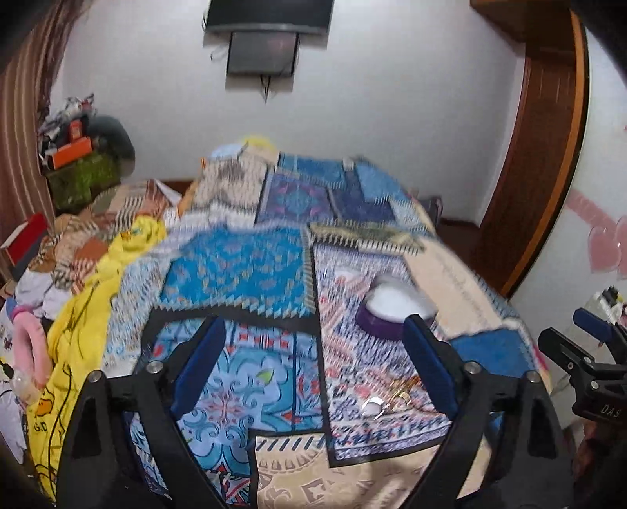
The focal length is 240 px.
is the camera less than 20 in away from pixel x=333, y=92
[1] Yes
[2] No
2
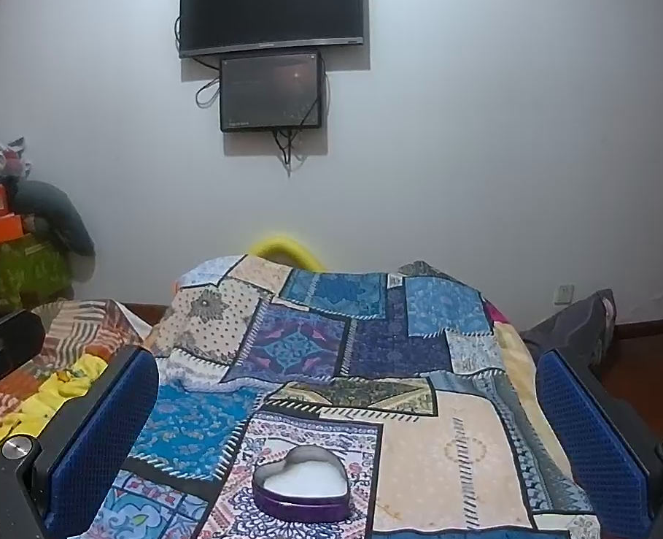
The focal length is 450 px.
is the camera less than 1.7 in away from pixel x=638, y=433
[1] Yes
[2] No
2
